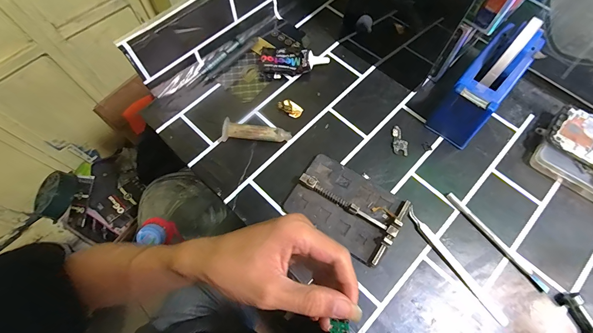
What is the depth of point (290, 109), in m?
0.42
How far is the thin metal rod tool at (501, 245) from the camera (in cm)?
35.0
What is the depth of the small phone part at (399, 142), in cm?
40.6
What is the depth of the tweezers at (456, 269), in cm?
34.4
